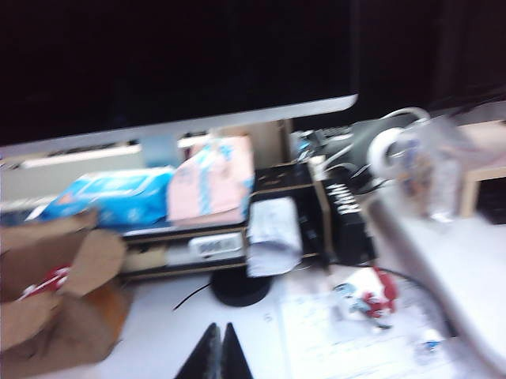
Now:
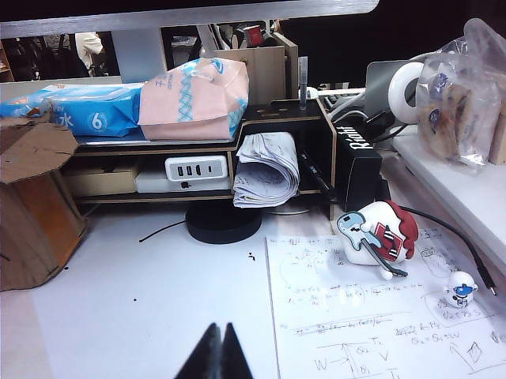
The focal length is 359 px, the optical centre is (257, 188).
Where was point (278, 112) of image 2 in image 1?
[278, 179]
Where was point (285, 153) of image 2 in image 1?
[288, 228]
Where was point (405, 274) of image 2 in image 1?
[391, 326]
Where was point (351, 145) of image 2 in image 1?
[340, 209]
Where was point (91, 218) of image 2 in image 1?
[130, 287]
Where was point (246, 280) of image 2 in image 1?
[266, 341]
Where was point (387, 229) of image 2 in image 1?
[374, 295]
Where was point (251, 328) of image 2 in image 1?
out of view
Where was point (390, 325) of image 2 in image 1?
[379, 375]
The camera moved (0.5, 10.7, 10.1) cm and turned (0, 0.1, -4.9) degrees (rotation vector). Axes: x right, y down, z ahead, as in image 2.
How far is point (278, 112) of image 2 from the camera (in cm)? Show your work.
In image 1: (278, 179)
Lens distortion: small
Without the rotation = (278, 179) rotated by (0, -0.1, 4.9) degrees = (278, 181)
Shift in y = 181 - 112 = 69 px
Pixels from centre = 181 - 188 = -7 px
Depth = (focal length * move down - pixels from centre * move ahead) / shift = (359 * 10.7 - (-7) * 10.1) / 69 = (3841.3 - (-70.7)) / 69 = 3912 / 69 = 56.7 cm
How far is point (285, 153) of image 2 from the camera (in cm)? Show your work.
In image 1: (288, 228)
Lens distortion: small
Without the rotation = (288, 228) rotated by (0, -0.1, 4.9) degrees = (284, 230)
Shift in y = 230 - 153 = 77 px
Pixels from centre = 230 - 188 = 42 px
Depth = (focal length * move down - pixels from centre * move ahead) / shift = (359 * 10.7 - 42 * 10.1) / 77 = (3841.3 - 424.2) / 77 = 3417.1 / 77 = 44.4 cm
